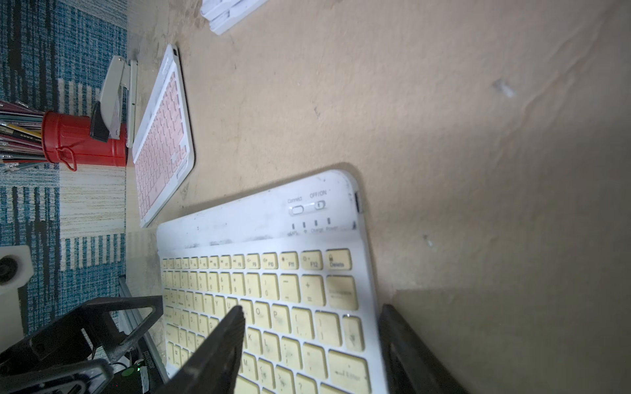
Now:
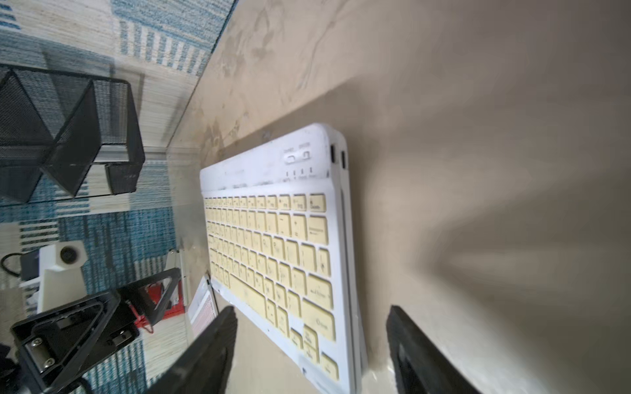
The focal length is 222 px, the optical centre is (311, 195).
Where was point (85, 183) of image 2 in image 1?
out of view
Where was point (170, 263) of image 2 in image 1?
[115, 73]
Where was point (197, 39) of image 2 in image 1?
out of view
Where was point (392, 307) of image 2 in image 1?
on the gripper
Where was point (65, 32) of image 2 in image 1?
out of view
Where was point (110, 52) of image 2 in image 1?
out of view
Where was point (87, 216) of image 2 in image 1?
out of view
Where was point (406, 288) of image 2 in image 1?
out of view
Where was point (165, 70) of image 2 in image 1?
out of view
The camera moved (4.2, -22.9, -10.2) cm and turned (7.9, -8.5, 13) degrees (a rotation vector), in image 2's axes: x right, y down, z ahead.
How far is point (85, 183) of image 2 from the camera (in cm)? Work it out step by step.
In image 1: out of view, so can't triangulate
Depth by eye ~ 61.3 cm
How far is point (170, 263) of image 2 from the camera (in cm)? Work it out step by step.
In image 1: (115, 73)
Lens distortion: small, but non-square pixels can throw off triangulation
Depth by eye ~ 56.3 cm
